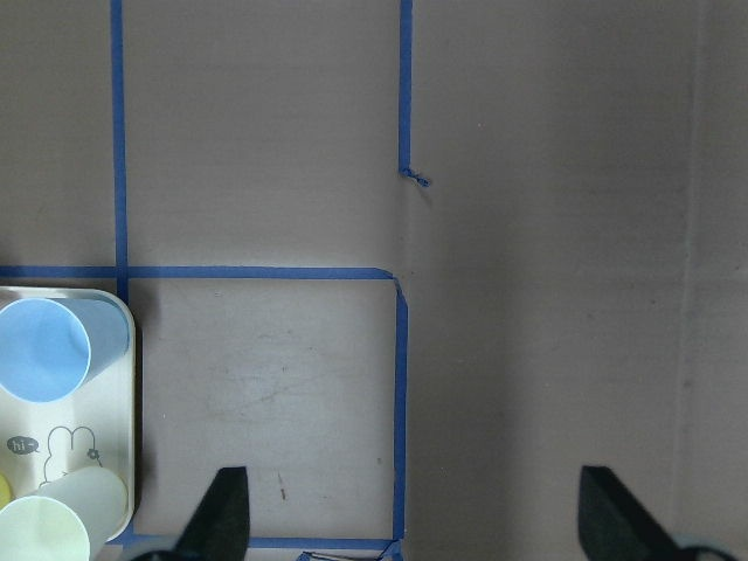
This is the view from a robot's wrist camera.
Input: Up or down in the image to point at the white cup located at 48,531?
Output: Looks like down.
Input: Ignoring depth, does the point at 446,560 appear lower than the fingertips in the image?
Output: Yes.
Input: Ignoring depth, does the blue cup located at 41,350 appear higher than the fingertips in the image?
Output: Yes.
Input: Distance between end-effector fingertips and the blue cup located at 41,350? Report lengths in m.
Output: I'd put it at 0.392 meters.
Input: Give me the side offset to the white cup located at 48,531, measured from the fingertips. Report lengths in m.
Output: Should be 0.284 meters to the left.
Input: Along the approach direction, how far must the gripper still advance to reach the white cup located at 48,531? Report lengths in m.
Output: Estimated 0.262 meters.
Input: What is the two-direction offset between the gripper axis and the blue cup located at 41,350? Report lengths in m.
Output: Move 0.283 meters to the left and 0.027 meters down.
